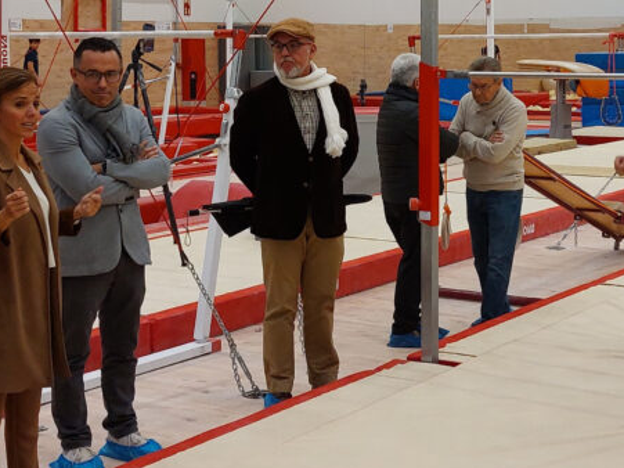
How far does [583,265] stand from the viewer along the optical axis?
26.2 ft

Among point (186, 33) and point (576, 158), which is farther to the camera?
point (576, 158)

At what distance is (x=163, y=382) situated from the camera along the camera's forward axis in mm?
5258

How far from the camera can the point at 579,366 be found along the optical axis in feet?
13.9

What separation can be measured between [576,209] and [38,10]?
11.6m

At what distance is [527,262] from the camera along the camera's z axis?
812 centimetres

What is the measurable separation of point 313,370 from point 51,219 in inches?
61.2

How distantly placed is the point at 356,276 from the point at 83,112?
3397mm

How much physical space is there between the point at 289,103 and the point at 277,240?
52 centimetres

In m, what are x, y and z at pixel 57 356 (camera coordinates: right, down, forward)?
(-0.73, 0.35, 3.37)

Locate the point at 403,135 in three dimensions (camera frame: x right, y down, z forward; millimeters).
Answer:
(447, -485, 5646)

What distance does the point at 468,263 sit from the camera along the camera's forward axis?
8.16 m

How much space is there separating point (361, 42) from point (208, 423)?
54.6ft

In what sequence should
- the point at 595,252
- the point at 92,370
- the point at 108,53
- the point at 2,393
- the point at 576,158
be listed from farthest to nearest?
1. the point at 576,158
2. the point at 595,252
3. the point at 92,370
4. the point at 108,53
5. the point at 2,393

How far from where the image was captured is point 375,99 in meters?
19.4

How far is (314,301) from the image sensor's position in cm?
454

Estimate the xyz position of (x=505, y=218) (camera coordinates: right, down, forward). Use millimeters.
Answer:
(993, -81, 5882)

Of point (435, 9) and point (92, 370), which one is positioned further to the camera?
point (92, 370)

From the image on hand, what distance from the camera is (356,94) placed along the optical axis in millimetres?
20470

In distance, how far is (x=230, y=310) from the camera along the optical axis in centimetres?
614

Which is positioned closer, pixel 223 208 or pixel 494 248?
pixel 223 208

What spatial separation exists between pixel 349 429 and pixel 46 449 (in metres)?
1.35

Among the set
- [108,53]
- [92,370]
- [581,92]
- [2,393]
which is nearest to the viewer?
[2,393]
